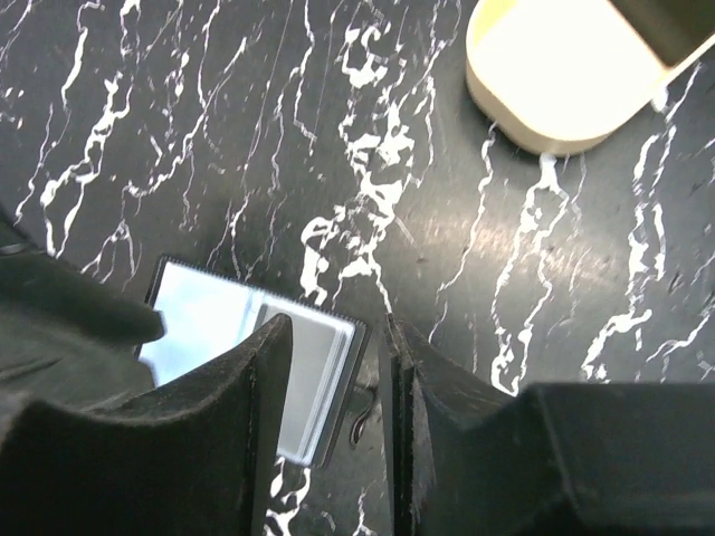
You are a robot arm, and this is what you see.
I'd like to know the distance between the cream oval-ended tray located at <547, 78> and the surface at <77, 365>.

28.7 centimetres

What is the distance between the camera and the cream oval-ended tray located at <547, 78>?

26.7 centimetres

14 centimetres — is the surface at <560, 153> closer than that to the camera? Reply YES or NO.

NO

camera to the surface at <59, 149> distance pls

33.5 centimetres

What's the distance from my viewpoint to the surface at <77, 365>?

15.4 centimetres

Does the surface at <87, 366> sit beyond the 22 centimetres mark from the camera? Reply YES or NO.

NO

